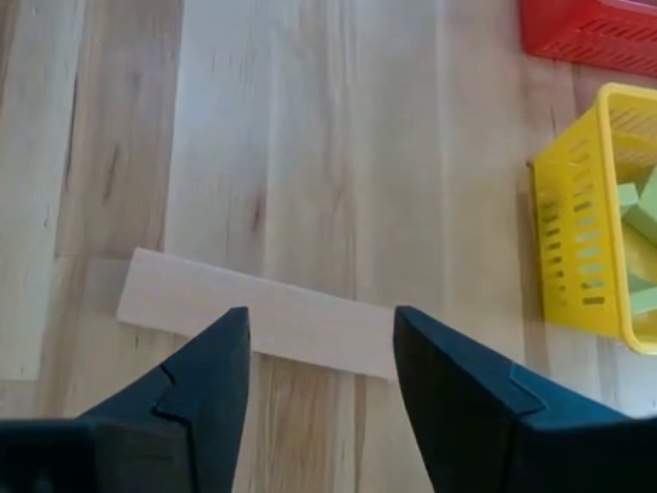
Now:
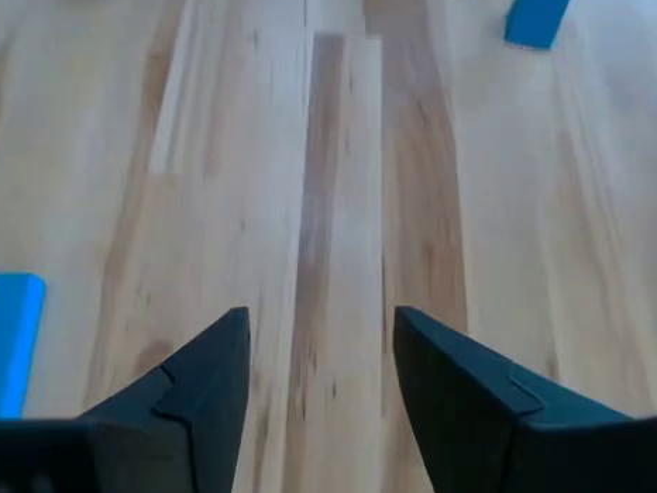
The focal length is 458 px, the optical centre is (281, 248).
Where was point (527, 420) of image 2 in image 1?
on the gripper
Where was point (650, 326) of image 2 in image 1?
[367, 171]
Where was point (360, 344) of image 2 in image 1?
[34, 182]
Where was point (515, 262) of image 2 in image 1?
[235, 99]
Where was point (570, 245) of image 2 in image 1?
[300, 85]
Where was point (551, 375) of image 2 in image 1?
[255, 219]
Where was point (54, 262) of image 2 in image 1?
out of view
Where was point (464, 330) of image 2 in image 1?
[164, 170]
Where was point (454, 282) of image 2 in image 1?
[161, 117]
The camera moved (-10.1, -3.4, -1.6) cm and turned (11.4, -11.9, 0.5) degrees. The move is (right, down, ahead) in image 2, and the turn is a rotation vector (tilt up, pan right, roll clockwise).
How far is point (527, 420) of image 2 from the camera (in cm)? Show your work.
In image 1: it moves with the camera, so can't triangulate
Estimated depth ≈ 5.7 cm
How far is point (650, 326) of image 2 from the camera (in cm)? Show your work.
In image 1: (367, 171)
Lens distortion: small
Corrected for the turn = (367, 171) rotated by (-11.4, 11.9, -0.5) degrees = (469, 260)
Shift in x = 469 − 650 = -181 px
Pixels from centre = 469 − 281 = 188 px
Depth = (focal length × move right − pixels from centre × move ahead) / shift = (458 × (-10.1) − 188 × (-1.6)) / (-181) = (-4625.8 − (-300.8)) / (-181) = -4325 / (-181) = 23.9 cm
